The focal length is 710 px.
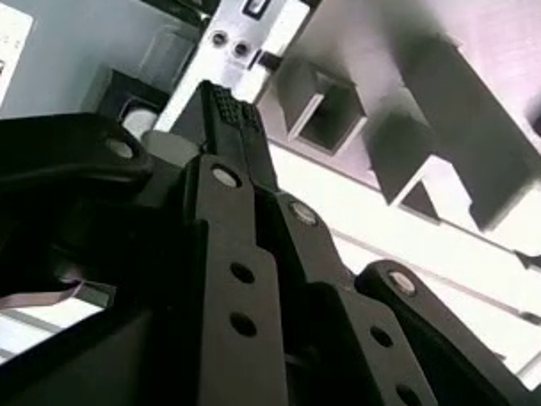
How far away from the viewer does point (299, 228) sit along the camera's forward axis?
0.406 ft

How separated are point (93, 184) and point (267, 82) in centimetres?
28.8

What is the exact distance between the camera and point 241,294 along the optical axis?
3.56 inches

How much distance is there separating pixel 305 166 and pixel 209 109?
270 millimetres

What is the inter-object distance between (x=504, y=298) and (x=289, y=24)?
0.246 m

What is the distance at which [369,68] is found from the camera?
38.4 centimetres

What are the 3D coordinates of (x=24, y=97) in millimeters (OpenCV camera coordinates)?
(-77, -33, 210)

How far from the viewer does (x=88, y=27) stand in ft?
0.656

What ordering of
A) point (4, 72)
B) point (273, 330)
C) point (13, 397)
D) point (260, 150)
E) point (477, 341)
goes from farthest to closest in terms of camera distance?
point (4, 72) > point (260, 150) > point (477, 341) > point (273, 330) > point (13, 397)

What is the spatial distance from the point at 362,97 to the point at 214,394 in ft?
1.100

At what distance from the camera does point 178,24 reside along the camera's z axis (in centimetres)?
20.2

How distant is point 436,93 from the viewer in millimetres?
359

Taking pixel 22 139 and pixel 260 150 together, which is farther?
pixel 260 150

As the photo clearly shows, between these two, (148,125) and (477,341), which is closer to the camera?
(477,341)

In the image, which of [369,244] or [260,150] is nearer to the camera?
[260,150]

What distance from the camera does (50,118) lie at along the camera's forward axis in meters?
0.111

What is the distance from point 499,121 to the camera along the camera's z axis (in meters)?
0.304

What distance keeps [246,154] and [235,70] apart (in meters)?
0.060

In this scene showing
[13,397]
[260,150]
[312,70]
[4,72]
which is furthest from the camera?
[312,70]

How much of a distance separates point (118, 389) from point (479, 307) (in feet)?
1.483

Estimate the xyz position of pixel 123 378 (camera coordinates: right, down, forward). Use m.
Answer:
(-0.016, 0.019, 0.077)

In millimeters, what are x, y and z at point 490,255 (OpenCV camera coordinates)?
(137, 33, 473)

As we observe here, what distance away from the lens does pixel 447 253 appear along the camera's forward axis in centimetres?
46.9
